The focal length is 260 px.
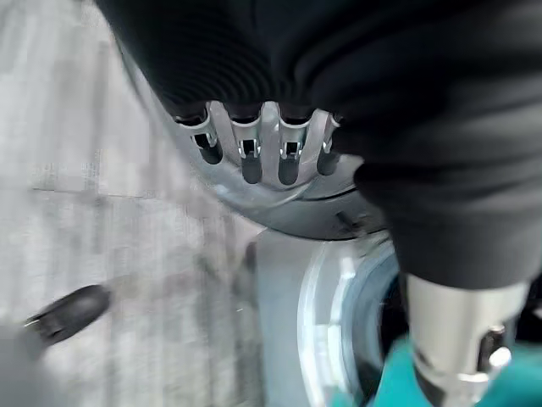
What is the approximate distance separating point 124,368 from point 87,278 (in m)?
0.176

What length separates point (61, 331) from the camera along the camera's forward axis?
42.5 cm

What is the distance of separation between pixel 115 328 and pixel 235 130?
19.82 inches

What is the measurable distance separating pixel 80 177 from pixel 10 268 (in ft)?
0.642

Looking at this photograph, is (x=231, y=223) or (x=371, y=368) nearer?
(x=371, y=368)

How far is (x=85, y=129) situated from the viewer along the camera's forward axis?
1.838ft

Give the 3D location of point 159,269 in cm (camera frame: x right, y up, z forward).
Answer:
(-24.3, -10.4, 55.2)

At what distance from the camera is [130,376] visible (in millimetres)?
480

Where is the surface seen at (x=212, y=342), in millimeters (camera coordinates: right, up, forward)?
(-136, -261, 562)

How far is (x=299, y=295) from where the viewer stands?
18.55 inches

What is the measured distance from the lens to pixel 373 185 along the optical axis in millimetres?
64

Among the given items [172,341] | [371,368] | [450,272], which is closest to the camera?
[450,272]

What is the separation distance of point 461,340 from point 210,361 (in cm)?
57.8

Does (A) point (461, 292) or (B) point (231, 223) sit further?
(B) point (231, 223)

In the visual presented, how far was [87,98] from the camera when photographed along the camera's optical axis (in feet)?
1.913

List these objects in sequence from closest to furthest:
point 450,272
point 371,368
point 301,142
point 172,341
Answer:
1. point 450,272
2. point 301,142
3. point 371,368
4. point 172,341

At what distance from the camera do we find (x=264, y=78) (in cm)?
7.1

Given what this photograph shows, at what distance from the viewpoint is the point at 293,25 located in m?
0.051

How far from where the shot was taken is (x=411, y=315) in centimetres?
7.9

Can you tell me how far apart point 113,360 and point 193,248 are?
0.247 m

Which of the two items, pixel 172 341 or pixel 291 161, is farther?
pixel 172 341

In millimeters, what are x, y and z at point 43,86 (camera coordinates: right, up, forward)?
(-481, 275, 543)

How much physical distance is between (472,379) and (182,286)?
22.01 inches
